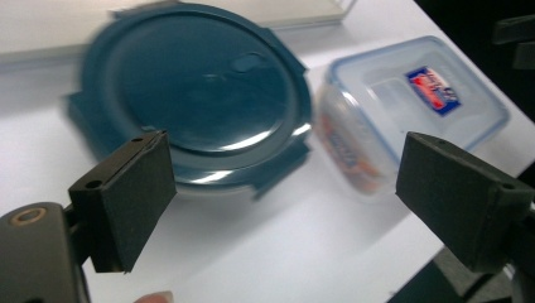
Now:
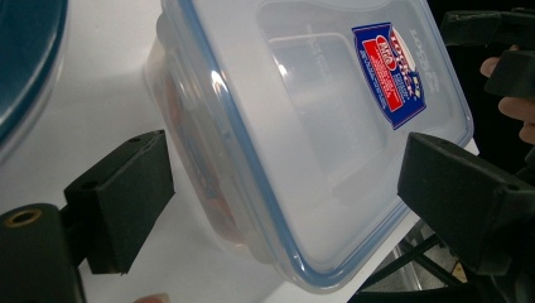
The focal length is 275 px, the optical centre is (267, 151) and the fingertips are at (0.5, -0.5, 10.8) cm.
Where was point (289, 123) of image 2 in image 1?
[389, 123]
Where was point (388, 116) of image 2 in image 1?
[436, 112]
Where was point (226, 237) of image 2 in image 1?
[364, 192]
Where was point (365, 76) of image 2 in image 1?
[417, 95]
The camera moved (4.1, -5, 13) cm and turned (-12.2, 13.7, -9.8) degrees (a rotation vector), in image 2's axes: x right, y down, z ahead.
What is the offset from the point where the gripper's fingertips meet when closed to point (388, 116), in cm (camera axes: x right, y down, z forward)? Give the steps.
In image 1: (436, 112)
Lens distortion: small
Without the rotation = (436, 112) rotated by (12.2, -13.7, 9.8) degrees = (369, 80)
Parallax in y = 80 - 116 = -36 px
Pixels from centre = 80 - 151 = -71 px
Depth = (focal length * move down - pixels from centre * move ahead) / parallax = (275 * (-5) - (-71) * 13) / (-36) = (-1375 - (-923)) / (-36) = -452 / (-36) = 12.6 cm
Right of the camera = (x - centre x) * depth / focal length = (388 - 267) * 12.6 / 275 = 5.5 cm
Down from the camera = (y - centre y) * depth / focal length = (116 - 151) * 12.6 / 275 = -1.6 cm
From the fingertips = (right, down, depth) - fingertips = (5.5, -1.6, 12.6) - (0.5, -0.5, 10.8) = (5.0, -1.1, 1.8) cm
Is that point where the fingertips would close? no
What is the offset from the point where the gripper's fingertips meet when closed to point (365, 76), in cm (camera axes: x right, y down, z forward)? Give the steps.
In image 1: (417, 95)
Lens distortion: small
Without the rotation = (417, 95) rotated by (12.2, -13.7, 9.8) degrees = (358, 60)
Parallax in y = 60 - 76 = -16 px
Pixels from centre = 60 - 151 = -91 px
Depth = (focal length * move down - pixels from centre * move ahead) / parallax = (275 * (-5) - (-91) * 13) / (-16) = (-1375 - (-1183)) / (-16) = -192 / (-16) = 12.0 cm
Right of the camera = (x - centre x) * depth / focal length = (365 - 267) * 12.0 / 275 = 4.3 cm
Down from the camera = (y - centre y) * depth / focal length = (76 - 151) * 12.0 / 275 = -3.3 cm
From the fingertips = (right, down, depth) - fingertips = (4.3, -3.3, 12.0) - (0.5, -0.5, 10.8) = (3.8, -2.8, 1.2) cm
Is that point where the fingertips would close? no
